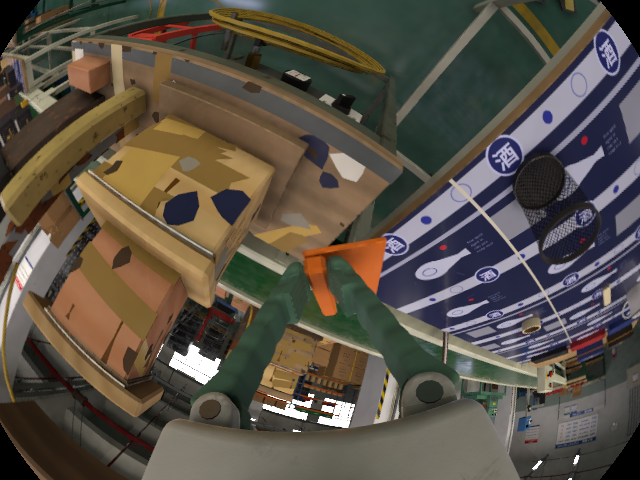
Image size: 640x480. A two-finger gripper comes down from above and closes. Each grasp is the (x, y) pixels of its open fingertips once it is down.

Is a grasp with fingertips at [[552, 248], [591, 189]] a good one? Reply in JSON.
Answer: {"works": true}

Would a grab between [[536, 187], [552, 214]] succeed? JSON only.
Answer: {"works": true}

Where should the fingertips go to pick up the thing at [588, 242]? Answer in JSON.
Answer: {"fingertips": [[531, 239], [589, 193]]}

